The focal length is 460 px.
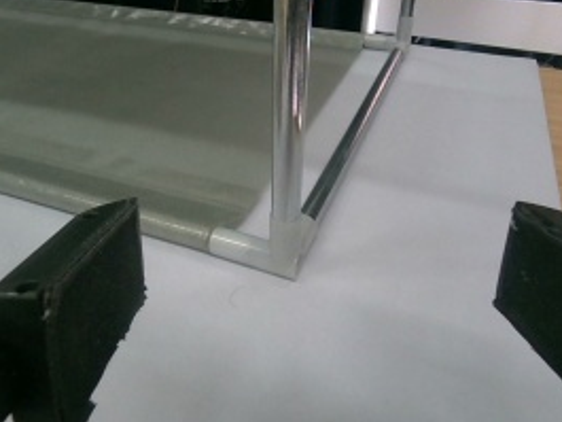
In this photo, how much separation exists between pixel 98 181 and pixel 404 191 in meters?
0.146

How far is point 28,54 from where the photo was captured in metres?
0.359

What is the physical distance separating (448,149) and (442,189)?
0.041 m

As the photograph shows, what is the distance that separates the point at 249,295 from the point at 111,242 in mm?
92

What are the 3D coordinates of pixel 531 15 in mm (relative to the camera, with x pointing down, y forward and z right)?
(-568, 1335, 729)

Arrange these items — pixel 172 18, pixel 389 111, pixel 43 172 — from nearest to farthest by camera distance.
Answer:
pixel 43 172
pixel 389 111
pixel 172 18

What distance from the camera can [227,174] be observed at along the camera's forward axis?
22.7cm

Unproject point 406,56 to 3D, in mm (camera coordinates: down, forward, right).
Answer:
(-126, 374, 102)

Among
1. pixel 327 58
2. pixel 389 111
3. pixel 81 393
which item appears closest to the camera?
pixel 81 393

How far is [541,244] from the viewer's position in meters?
0.084

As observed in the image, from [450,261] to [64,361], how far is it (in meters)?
0.153

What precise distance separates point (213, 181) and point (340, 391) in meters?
0.119

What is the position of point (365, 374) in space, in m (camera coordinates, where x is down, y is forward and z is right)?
(0.050, 0.143, 0.026)

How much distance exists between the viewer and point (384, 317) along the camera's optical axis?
161 millimetres

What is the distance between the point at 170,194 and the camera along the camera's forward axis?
0.700ft

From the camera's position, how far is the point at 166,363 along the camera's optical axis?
145 millimetres

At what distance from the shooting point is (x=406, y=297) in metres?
0.168

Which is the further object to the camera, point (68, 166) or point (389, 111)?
point (389, 111)

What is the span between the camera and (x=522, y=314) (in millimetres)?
90

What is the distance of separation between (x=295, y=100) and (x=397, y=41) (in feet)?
0.880

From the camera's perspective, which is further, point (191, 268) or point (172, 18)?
point (172, 18)

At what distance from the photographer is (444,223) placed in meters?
0.203

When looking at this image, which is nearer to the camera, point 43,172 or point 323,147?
point 43,172
